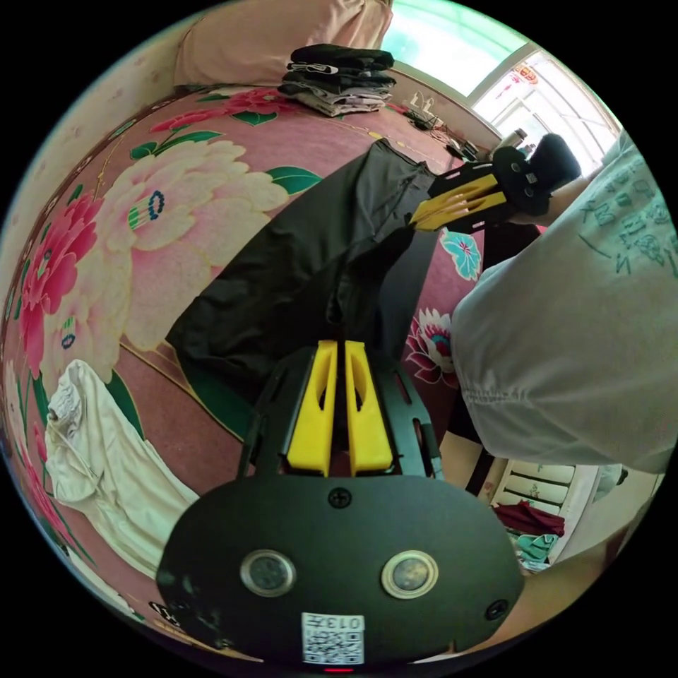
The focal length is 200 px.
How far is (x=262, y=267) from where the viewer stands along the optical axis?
9.89 inches

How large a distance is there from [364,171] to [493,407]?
527 millimetres

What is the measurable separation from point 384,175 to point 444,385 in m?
0.48

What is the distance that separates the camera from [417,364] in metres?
0.30

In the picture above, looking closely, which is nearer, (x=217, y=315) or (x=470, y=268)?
(x=217, y=315)

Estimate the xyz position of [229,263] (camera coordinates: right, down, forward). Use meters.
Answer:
(-0.163, -0.117, 0.249)

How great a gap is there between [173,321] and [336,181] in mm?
392

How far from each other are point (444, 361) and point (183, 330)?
0.40 meters

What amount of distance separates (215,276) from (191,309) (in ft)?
0.21

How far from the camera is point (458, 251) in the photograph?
0.40 meters

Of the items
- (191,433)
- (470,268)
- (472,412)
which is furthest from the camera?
(470,268)

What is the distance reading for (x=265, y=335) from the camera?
0.23 m

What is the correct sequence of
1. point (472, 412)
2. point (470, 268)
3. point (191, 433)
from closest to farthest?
1. point (191, 433)
2. point (472, 412)
3. point (470, 268)

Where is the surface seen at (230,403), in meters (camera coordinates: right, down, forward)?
(-0.139, 0.075, 0.221)

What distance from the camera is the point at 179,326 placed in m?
0.20

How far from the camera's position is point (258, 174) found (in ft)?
0.96

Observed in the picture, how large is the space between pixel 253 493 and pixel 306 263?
273 mm

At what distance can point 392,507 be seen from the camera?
4.2 cm

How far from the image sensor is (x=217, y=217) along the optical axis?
25.7cm

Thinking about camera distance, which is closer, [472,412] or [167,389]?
[167,389]

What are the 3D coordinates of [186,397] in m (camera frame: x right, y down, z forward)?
(-0.200, 0.070, 0.206)

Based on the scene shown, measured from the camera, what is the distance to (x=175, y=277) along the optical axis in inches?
8.88
